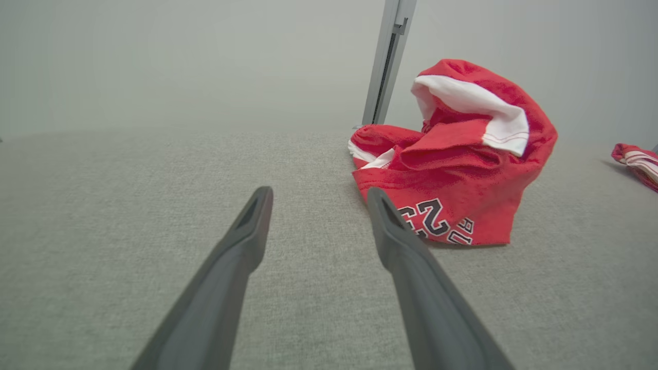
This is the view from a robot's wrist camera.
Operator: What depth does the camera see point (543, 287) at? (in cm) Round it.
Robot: Roughly 18 cm
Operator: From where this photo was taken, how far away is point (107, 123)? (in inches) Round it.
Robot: Roughly 24 in
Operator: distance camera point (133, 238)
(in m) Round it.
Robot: Roughly 0.18 m
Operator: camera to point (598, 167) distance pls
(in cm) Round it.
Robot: Roughly 35 cm
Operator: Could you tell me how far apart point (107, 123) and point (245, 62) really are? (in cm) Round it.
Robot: Roughly 39 cm
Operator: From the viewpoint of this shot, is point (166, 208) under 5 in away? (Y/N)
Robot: N
